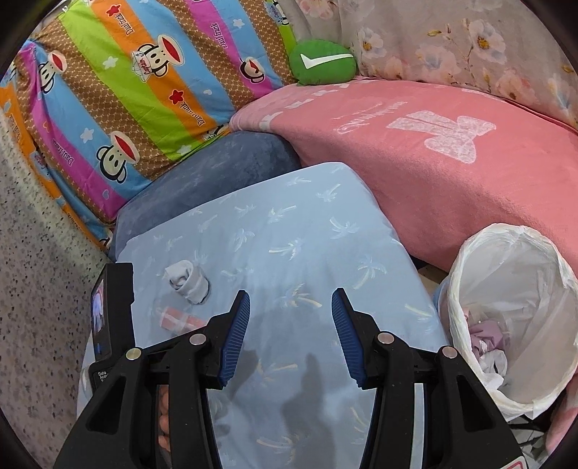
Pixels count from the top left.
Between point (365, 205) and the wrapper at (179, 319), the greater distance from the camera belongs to point (365, 205).
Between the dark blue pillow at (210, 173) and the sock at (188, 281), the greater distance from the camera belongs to the dark blue pillow.
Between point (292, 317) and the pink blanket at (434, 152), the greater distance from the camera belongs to the pink blanket at (434, 152).
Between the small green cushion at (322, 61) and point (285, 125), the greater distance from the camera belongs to the small green cushion at (322, 61).
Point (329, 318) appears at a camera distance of 24 centimetres.
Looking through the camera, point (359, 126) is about 44 centimetres away.
